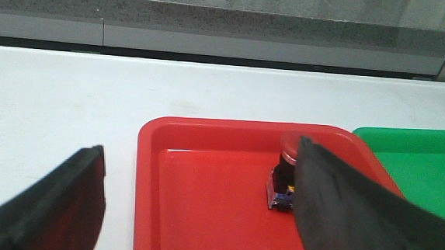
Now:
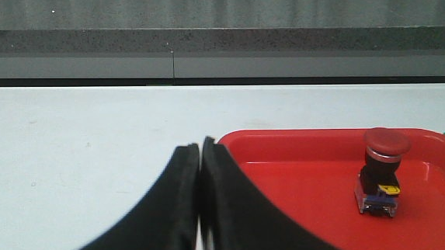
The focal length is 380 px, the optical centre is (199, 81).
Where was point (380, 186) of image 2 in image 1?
[289, 187]
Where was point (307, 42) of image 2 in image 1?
[243, 25]
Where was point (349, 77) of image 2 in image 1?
[278, 62]
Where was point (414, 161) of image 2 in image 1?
hidden
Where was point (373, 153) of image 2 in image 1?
[287, 157]
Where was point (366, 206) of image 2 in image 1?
[275, 202]
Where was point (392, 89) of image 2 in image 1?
[315, 78]
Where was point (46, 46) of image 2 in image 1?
out of view
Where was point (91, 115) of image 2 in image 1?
[4, 82]
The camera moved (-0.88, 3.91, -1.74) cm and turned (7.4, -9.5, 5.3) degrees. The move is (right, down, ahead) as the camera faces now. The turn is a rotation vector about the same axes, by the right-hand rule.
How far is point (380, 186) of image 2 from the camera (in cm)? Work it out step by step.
In image 1: (289, 187)
Lens distortion: small
Without the rotation = (289, 187) rotated by (-7.4, 9.5, -5.3) degrees = (378, 237)
Disparity in y = 237 − 186 = 51 px
Pixels from centre = 237 − 81 = 156 px
Depth = (focal length × move down − pixels from centre × move ahead) ÷ disparity = (380 × 3.91 − 156 × (-1.74)) ÷ 51 = (1485.8 − (-271.44)) ÷ 51 = 1757.24 ÷ 51 = 34.5 cm
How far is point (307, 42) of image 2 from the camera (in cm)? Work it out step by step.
In image 1: (243, 25)
Lens distortion: small
Without the rotation = (243, 25) rotated by (-7.4, 9.5, -5.3) degrees = (305, 67)
Disparity in y = 67 − 42 = 25 px
Pixels from centre = 67 − 81 = -14 px
Depth = (focal length × move down − pixels from centre × move ahead) ÷ disparity = (380 × 3.91 − (-14) × (-1.74)) ÷ 25 = (1485.8 − 24.36) ÷ 25 = 1461.44 ÷ 25 = 58.5 cm
